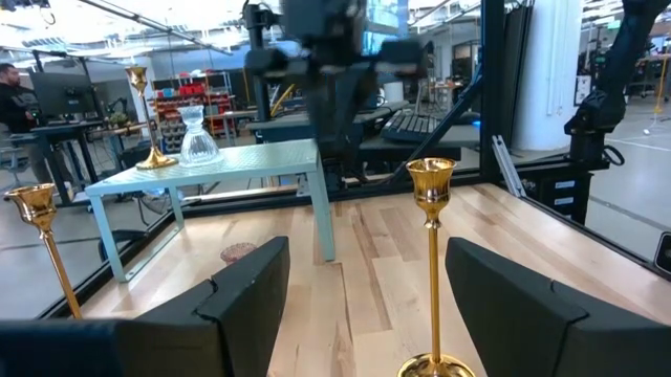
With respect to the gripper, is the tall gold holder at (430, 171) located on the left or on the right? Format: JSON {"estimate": "right"}
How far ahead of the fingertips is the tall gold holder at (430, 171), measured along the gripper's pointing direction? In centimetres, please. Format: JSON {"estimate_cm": 10.3}
